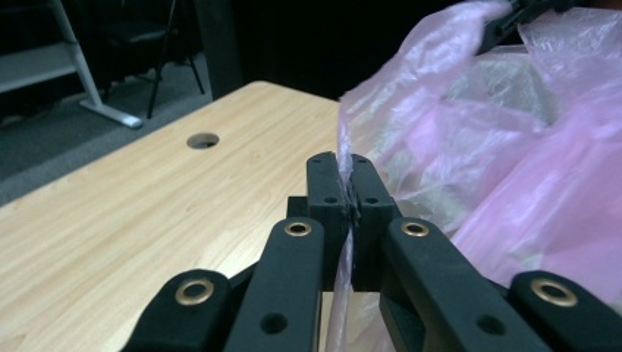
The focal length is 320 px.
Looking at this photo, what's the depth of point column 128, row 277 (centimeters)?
30.3
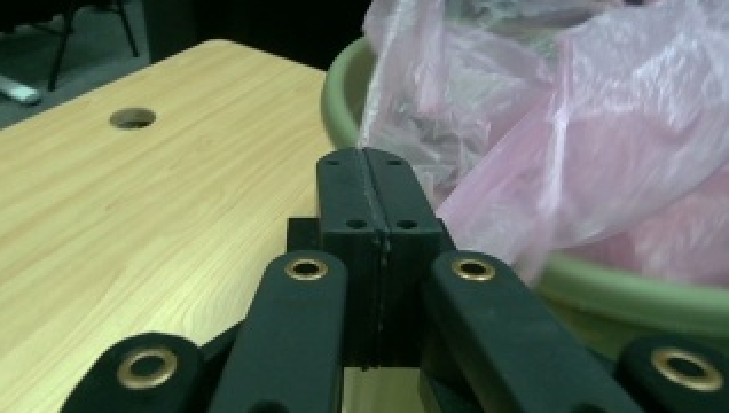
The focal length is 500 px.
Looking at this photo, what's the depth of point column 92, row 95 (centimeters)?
55.4
